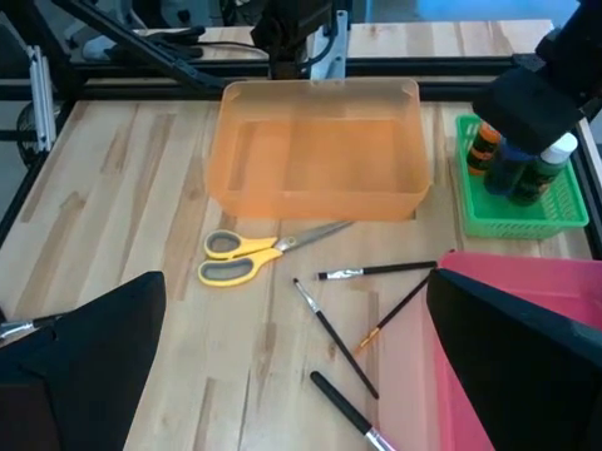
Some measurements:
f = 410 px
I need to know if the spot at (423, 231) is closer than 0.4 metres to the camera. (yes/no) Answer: no
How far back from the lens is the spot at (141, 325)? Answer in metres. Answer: Roughly 0.087 metres.
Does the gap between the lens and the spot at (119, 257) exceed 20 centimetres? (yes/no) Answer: yes
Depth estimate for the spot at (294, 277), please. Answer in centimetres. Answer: Around 47.6 centimetres.
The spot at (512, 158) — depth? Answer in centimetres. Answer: Maybe 44.9 centimetres.
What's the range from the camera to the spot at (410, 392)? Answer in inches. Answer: Depth: 16.1 inches.
